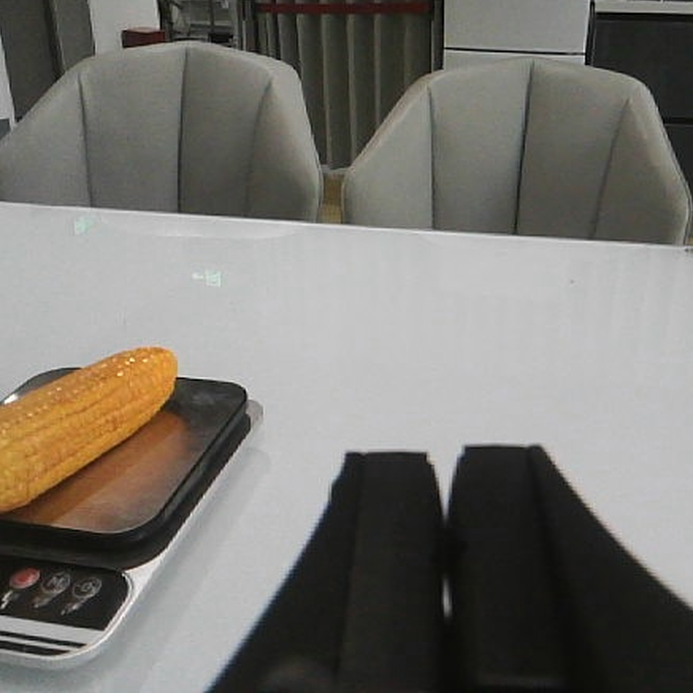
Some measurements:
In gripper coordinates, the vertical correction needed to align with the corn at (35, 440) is 11.9 centimetres down.
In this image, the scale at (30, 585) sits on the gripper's left.
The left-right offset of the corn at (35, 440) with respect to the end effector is 18.4 centimetres left.
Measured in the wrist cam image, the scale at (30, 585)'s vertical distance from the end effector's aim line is 16.6 centimetres down.
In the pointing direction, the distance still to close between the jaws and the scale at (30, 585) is 17.4 centimetres.
